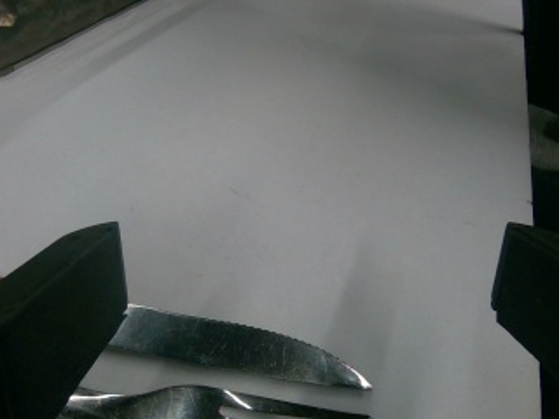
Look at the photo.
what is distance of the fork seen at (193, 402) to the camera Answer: Around 0.110 m.
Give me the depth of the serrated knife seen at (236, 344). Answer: Around 0.123 m.
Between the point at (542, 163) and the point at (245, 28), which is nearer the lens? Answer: The point at (245, 28).
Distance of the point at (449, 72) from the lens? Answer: Around 0.270 m.
